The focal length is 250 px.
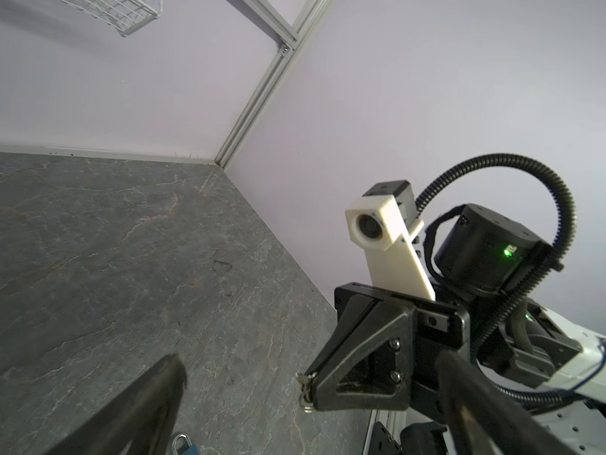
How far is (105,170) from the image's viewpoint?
489mm

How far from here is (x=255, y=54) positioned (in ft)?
2.083

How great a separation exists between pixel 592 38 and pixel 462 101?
22.0 centimetres

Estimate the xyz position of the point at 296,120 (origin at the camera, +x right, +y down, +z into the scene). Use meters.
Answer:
(-0.016, -0.282, 0.716)

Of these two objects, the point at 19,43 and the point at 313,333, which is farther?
the point at 313,333

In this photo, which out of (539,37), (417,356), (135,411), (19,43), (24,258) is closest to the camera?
(135,411)

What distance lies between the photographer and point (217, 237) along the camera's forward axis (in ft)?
1.878

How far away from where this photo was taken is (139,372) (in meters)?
0.321

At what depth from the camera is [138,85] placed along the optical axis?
0.495 m

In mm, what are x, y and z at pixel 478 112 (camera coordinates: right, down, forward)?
(388, -237, 554)

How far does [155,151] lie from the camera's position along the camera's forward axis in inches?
24.28

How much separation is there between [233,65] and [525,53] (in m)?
0.629

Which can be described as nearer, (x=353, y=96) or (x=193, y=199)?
(x=193, y=199)

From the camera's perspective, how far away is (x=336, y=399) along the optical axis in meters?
0.146

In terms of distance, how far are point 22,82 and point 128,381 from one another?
428mm

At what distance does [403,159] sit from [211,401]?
599 mm

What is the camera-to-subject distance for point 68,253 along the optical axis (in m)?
0.355
